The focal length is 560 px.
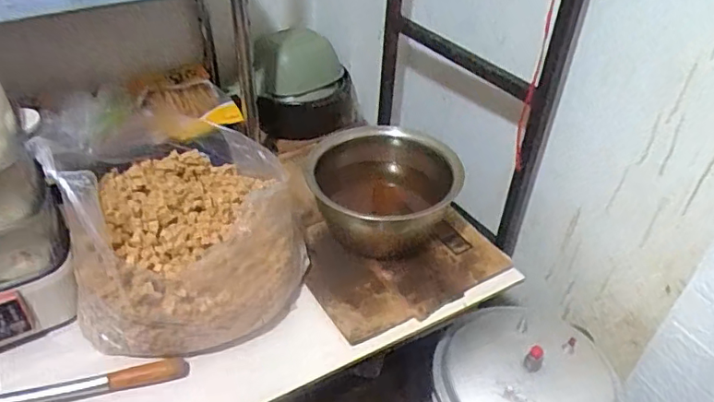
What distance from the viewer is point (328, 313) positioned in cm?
91.3

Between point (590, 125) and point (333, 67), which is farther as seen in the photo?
point (333, 67)

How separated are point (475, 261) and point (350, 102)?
533mm

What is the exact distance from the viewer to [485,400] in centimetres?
88.1

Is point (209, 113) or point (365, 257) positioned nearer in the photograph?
point (365, 257)

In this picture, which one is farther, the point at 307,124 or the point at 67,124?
the point at 307,124

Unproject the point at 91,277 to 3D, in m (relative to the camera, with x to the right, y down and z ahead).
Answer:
(-0.368, 0.107, 0.771)

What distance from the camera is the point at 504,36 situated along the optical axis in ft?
4.987

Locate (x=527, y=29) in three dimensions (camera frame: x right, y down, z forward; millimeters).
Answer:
(467, -472, 1524)

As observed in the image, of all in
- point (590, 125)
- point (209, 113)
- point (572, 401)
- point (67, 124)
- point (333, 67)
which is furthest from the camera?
point (333, 67)

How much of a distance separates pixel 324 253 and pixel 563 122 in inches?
19.61

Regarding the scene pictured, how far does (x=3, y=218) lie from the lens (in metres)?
0.753

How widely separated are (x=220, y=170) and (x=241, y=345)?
30.5 centimetres

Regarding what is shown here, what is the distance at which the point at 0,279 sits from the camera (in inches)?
31.33

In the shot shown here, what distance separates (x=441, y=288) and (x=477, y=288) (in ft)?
0.199

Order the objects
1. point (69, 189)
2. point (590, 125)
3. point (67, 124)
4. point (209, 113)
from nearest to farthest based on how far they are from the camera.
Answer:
point (69, 189), point (590, 125), point (67, 124), point (209, 113)

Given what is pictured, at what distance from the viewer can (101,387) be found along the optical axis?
78.7 cm

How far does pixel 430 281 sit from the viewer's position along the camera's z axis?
0.967 metres

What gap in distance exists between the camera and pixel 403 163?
108.9cm

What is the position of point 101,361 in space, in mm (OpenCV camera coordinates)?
(-397, 249, 860)

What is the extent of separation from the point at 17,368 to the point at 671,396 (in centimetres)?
103.4

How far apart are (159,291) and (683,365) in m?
0.834

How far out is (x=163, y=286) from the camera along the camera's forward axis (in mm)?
751
